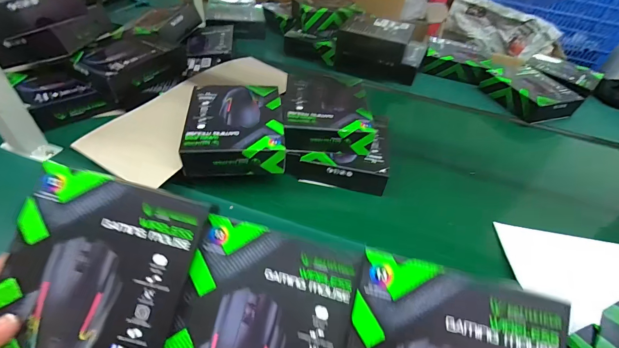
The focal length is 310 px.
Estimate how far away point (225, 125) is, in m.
0.51
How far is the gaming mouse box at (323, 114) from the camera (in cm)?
58.9
